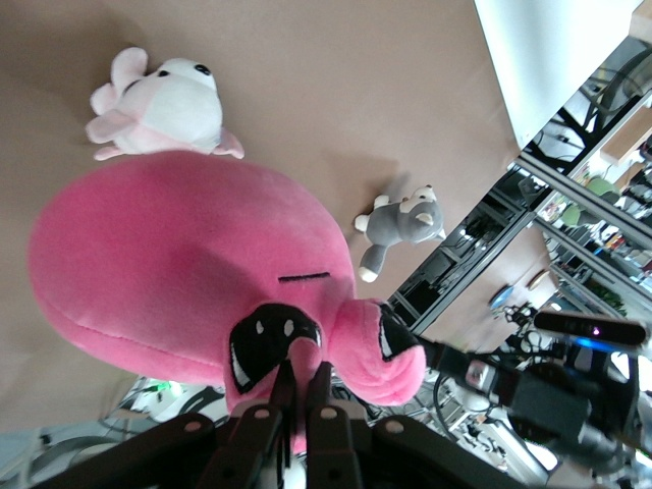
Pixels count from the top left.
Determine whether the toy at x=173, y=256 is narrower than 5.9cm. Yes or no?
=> no
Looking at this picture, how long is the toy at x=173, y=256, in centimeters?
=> 18.5
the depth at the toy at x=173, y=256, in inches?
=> 6.9
